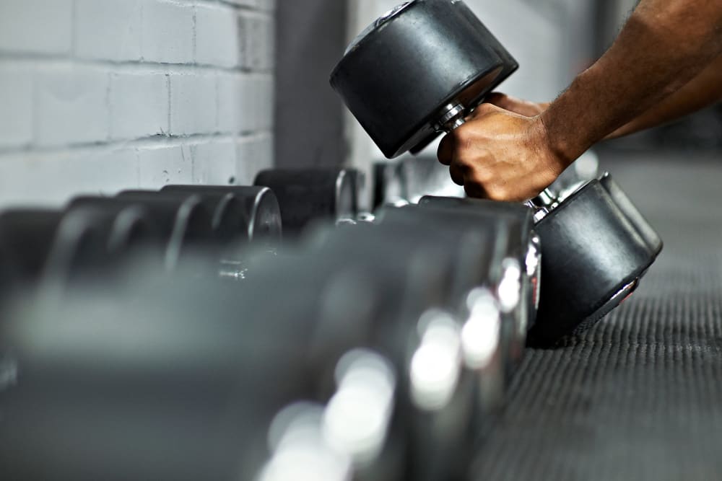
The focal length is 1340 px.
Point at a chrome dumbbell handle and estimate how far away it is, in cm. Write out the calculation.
Position in the image: (456, 121)
Edges: (442, 108), (550, 210)
Size in pixels = √((550 - 442)² + (210 - 108)²) = 149 px
Actual size ≈ 14.7 cm
Depth = focal length × actual size / size in pixels = 1340 × 14.7 / 149 = 132.2 cm
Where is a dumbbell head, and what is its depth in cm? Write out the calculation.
Position in the image: (588, 260)
Edges: (548, 344), (620, 191)
Size in pixels = √((620 - 548)² + (344 - 191)²) = 169 px
Actual size ≈ 15.7 cm
Depth = focal length × actual size / size in pixels = 1340 × 15.7 / 169 = 124.5 cm
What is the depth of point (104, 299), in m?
0.866
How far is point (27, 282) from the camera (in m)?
0.912
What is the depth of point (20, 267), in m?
0.916
